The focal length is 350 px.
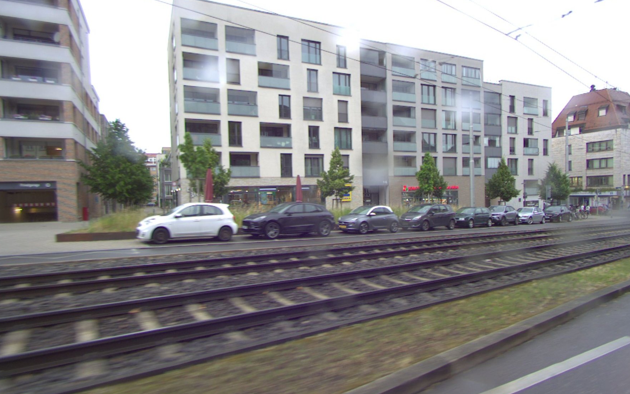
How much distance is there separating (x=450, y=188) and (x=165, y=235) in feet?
132

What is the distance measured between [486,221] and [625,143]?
61.6 meters

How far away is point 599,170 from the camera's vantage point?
67129mm

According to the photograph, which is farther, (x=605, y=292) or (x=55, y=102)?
(x=55, y=102)

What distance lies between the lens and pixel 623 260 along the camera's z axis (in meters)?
8.93

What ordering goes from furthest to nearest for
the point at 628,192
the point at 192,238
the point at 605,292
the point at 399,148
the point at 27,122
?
the point at 628,192 > the point at 399,148 > the point at 27,122 > the point at 192,238 > the point at 605,292

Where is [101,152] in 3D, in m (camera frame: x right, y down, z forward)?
(-18.24, -3.63, 29.85)

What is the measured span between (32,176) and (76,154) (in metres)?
3.92

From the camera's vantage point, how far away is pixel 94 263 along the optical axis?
8092 millimetres

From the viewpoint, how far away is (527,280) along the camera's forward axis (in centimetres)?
630

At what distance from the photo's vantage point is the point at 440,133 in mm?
44956

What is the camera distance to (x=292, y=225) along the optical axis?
15805mm

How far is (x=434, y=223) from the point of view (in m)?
21.7

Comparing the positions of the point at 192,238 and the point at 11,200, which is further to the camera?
the point at 11,200

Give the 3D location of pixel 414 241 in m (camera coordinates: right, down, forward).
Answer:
(3.75, 1.61, 13.30)

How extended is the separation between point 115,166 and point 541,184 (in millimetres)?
47010

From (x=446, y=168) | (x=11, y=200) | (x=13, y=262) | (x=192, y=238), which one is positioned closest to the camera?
(x=13, y=262)

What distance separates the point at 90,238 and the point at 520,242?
1667 centimetres

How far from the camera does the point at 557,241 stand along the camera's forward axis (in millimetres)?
14510

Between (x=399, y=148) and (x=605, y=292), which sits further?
(x=399, y=148)

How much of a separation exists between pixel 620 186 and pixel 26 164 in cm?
8477

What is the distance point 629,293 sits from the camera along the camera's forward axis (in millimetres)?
6172

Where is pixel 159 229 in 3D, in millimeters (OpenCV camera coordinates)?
(-5788, 1161, 13014)
